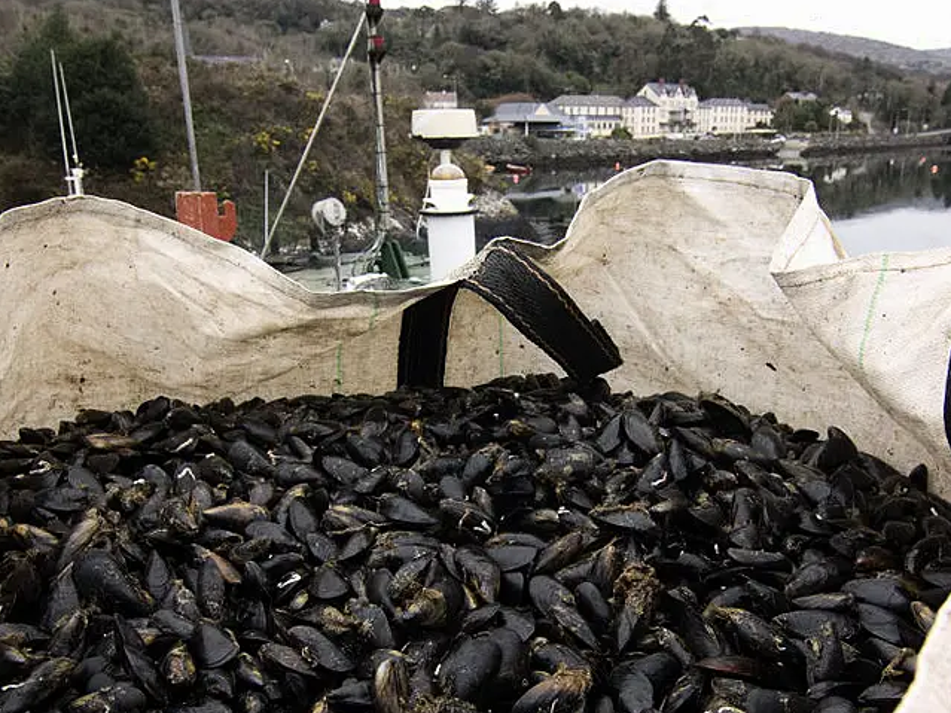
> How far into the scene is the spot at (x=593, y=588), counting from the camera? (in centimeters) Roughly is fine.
The spot at (x=593, y=588) sits about 96 cm away.
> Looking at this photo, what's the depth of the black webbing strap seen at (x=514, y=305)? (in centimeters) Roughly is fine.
Roughly 118 cm.
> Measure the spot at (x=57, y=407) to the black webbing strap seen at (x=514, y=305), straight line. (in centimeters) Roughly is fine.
Estimated: 61 cm.
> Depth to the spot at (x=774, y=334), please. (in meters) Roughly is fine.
Close to 1.23 m.
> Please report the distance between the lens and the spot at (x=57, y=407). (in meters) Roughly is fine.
It's 1.22 m away.
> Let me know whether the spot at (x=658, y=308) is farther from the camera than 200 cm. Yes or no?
no
